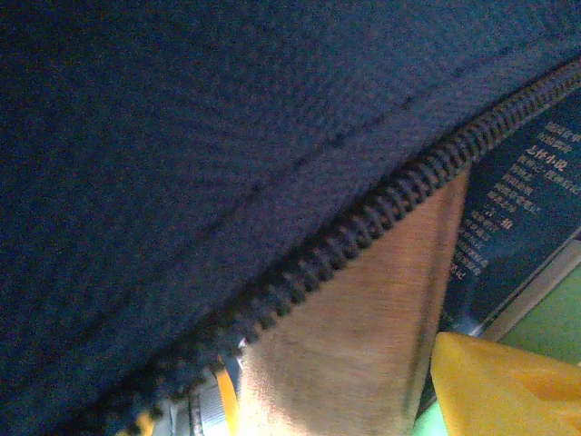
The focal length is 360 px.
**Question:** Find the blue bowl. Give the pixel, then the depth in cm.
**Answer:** This image doesn't seem to have a blue bowl in it.

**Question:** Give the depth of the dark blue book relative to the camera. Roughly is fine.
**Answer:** 9 cm

